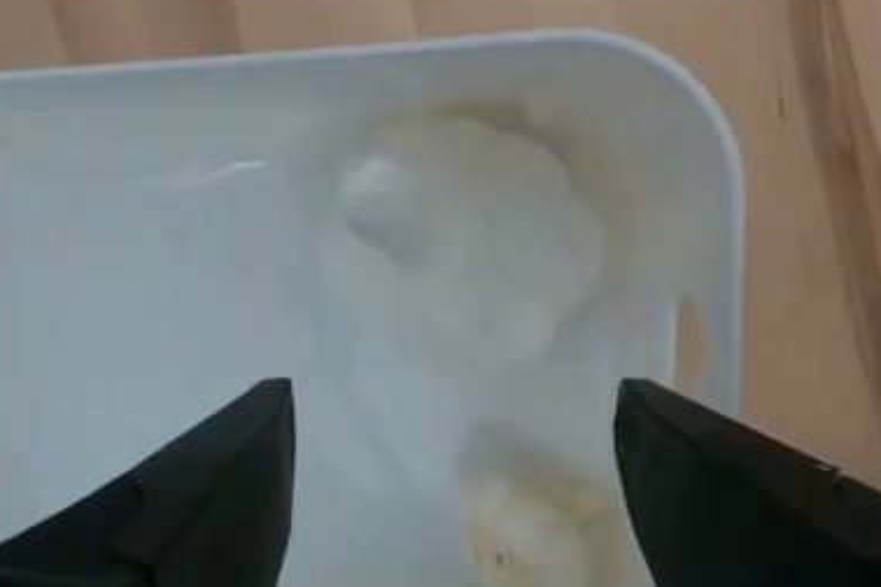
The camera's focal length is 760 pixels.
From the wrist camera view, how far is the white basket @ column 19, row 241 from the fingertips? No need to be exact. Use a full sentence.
The white basket lies roughly 15 centimeters from the fingertips.
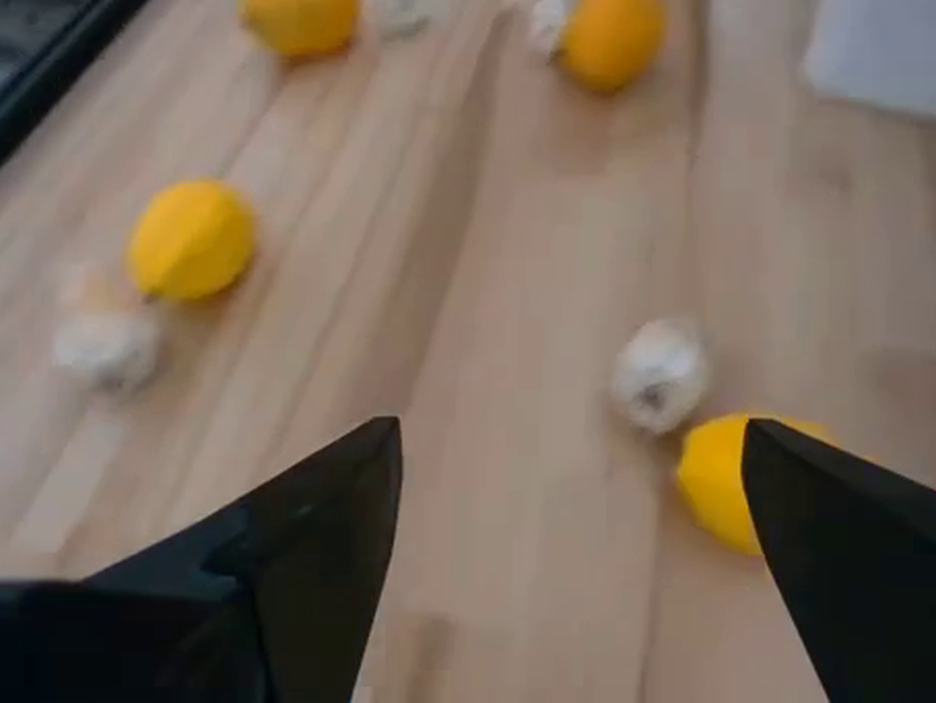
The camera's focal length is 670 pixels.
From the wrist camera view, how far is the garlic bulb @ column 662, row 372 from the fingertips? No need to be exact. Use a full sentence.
The garlic bulb @ column 662, row 372 lies roughly 16 centimeters from the fingertips.
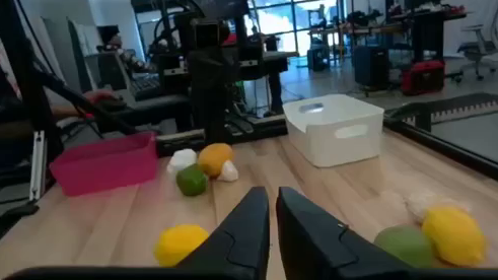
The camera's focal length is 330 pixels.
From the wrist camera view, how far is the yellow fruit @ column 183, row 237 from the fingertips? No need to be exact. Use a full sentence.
The yellow fruit @ column 183, row 237 lies roughly 27 centimeters from the fingertips.
